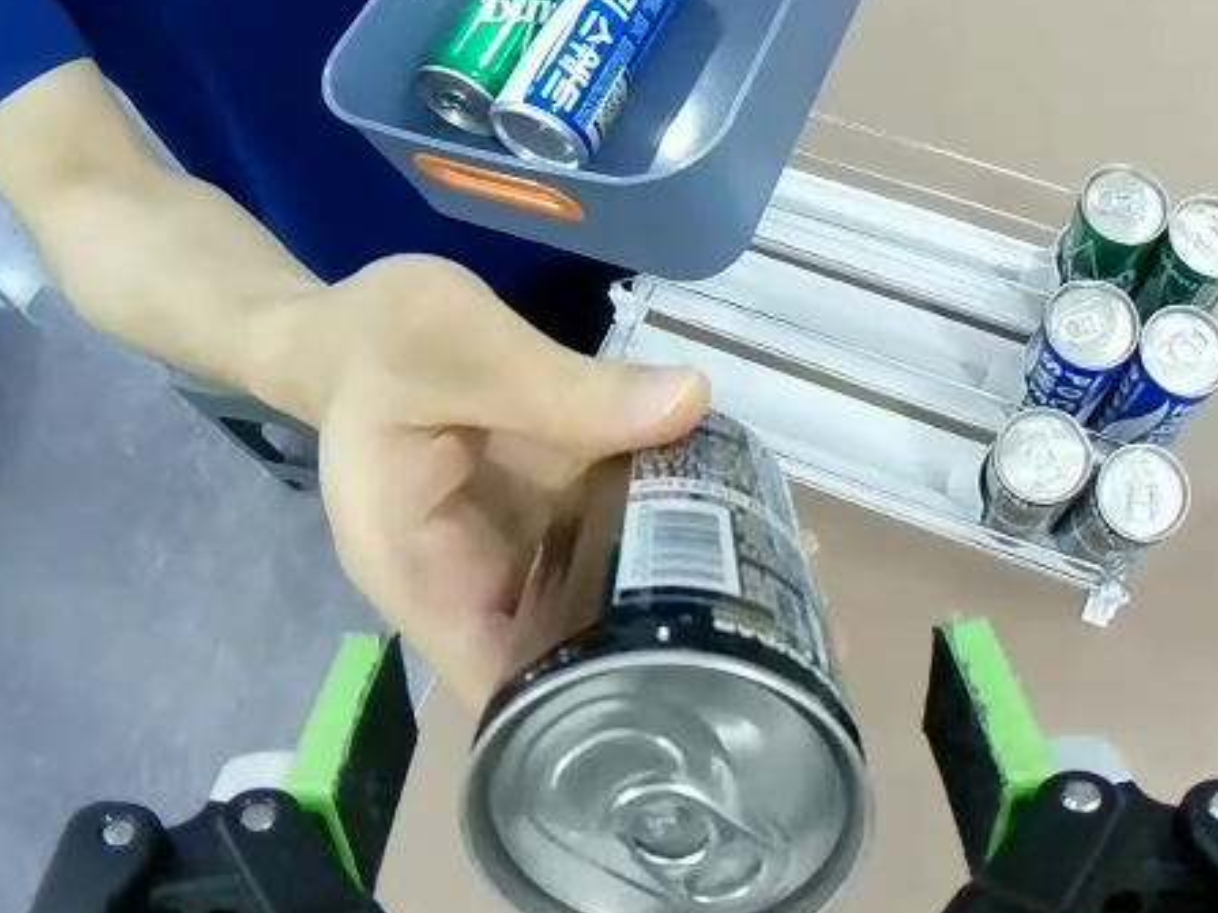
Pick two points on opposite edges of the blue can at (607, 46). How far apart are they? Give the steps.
Real size ≈ 4.4 cm
Edge pixels: (555, 13), (636, 64)
Size in the image = √((636 - 555)² + (64 - 13)²) = 96 px
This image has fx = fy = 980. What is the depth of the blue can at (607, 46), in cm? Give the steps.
Depth = focal length · real size / size in the image = 980 · 4.4 / 96 = 44.9 cm
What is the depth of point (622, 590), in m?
0.13
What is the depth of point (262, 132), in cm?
51.7
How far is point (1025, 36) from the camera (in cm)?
72.5
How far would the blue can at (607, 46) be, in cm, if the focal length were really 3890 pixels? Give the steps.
Depth = focal length · real size / size in the image = 3890 · 4.4 / 96 = 178.3 cm
